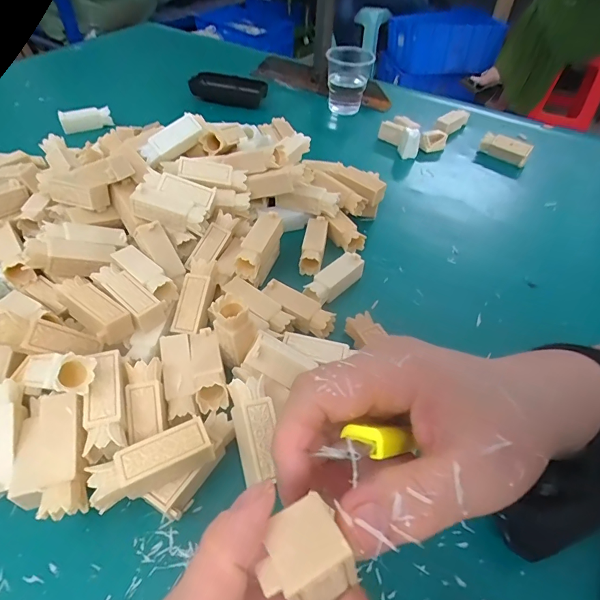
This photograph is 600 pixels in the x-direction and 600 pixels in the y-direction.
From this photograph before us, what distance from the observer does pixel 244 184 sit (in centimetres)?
36.1

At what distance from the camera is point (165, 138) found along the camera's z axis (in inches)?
14.19

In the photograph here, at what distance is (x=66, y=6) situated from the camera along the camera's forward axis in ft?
6.499

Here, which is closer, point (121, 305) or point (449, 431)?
point (449, 431)

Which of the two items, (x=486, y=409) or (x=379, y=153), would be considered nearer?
(x=486, y=409)

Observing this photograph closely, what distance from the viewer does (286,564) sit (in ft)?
0.338

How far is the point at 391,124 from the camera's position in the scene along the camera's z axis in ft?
1.689

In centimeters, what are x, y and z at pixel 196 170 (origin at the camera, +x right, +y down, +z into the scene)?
(-9.2, -11.4, 35.0)

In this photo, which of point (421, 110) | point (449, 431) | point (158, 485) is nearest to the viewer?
point (449, 431)

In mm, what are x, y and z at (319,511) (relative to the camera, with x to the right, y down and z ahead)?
(5, 59, 110)

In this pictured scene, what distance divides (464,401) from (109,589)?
0.651 ft

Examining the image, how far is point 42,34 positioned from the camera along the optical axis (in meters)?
2.093

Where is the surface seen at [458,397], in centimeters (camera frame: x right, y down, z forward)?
(5.5, 3.4, 13.9)

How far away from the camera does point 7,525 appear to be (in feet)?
0.706

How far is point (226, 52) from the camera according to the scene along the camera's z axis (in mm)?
773

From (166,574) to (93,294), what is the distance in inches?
7.10

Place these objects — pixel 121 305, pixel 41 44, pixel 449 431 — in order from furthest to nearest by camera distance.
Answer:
pixel 41 44 > pixel 121 305 > pixel 449 431

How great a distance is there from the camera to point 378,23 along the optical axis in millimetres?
1890

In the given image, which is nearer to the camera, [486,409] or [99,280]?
[486,409]

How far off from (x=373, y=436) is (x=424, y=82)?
206.4cm

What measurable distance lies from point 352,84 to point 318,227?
12.04 inches

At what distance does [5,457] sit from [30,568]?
0.059 metres

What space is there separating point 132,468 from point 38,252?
0.178 m
